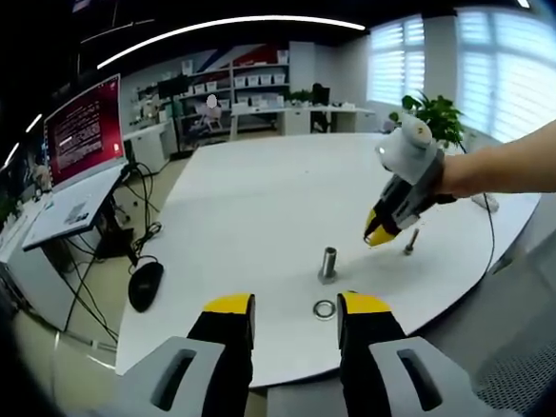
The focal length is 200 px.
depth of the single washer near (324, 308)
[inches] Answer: approx. 11.1 in
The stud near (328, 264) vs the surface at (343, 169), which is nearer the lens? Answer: the stud near (328, 264)
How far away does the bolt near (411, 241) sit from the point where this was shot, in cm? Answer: approx. 34.7 cm
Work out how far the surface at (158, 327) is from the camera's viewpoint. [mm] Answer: approx. 250 mm
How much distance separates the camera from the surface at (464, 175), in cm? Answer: approx. 18.0 cm
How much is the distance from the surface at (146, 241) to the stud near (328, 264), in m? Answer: approx. 0.443 m
